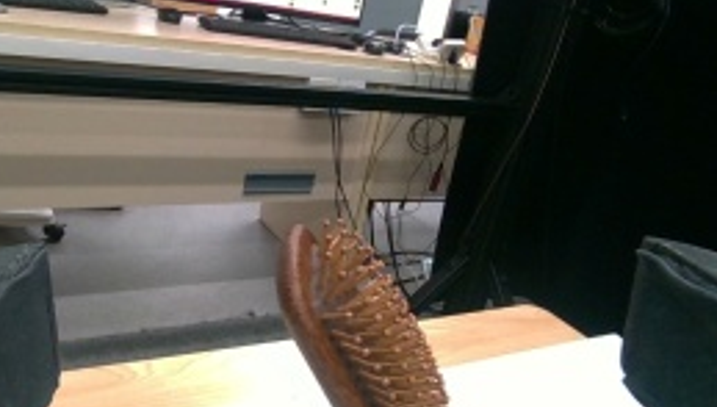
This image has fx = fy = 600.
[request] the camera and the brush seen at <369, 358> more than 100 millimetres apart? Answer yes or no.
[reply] Yes.
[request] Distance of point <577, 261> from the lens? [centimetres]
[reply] 166.5 centimetres.
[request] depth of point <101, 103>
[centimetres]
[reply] 128.7 centimetres.
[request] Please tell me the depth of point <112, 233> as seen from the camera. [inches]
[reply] 75.1 inches.
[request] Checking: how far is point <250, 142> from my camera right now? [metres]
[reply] 1.529 metres.
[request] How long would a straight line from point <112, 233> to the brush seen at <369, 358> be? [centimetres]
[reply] 187.2 centimetres.
